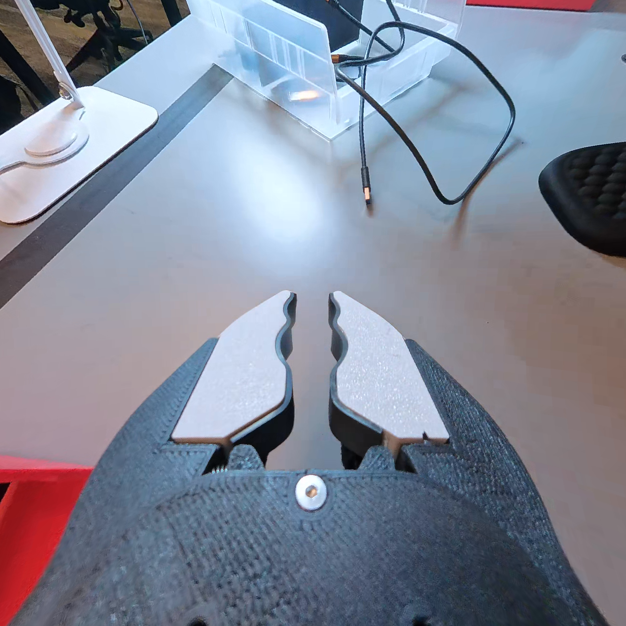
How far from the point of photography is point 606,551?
0.155m

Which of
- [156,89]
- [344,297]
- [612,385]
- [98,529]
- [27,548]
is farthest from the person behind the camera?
[156,89]

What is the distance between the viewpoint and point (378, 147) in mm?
309

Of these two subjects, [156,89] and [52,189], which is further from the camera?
[156,89]

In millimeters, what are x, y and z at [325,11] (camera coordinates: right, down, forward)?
(16, -389, 338)

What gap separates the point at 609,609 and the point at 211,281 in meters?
0.337

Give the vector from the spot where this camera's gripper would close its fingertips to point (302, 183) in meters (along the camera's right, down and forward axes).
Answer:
(-0.011, -0.134, 0.146)

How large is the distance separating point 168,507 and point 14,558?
0.757 ft

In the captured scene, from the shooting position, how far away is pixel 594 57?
1.184 feet

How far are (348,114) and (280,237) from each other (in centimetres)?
16.8

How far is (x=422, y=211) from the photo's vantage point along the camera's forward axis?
266mm

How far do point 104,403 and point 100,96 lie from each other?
1.426 ft

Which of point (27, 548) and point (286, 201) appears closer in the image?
point (27, 548)

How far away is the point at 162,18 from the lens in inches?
82.24

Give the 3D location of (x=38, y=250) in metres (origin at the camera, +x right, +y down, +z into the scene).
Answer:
(-0.280, -0.063, 0.268)

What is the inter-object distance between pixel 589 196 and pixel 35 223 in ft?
1.818

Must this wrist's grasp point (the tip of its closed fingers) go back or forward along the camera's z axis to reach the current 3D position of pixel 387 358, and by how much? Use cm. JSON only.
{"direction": "back", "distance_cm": 5.8}

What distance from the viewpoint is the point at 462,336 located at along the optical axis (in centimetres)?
21.2

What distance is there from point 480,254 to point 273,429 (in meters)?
0.253

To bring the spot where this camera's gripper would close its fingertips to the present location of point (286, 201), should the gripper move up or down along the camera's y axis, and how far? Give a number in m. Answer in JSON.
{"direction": "up", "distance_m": 0.110}

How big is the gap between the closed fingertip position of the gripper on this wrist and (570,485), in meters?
0.206

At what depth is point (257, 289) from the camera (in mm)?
239

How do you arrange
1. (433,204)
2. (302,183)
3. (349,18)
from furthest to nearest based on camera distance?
(349,18) → (302,183) → (433,204)

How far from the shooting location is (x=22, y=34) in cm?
205.9

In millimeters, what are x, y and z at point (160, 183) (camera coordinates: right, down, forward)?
(-174, -149, 301)

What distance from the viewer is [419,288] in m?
0.232

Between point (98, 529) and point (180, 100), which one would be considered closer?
point (98, 529)
